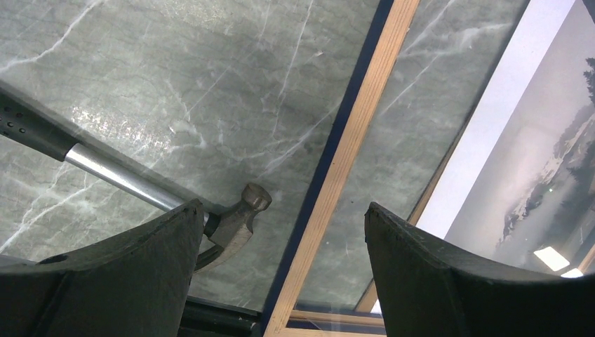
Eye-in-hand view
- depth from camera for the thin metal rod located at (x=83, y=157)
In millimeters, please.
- Close to 170mm.
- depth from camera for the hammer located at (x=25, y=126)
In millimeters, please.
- Close to 155mm.
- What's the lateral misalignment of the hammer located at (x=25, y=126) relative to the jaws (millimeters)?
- Roughly 134mm left.
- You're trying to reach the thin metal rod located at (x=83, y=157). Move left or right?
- Left!
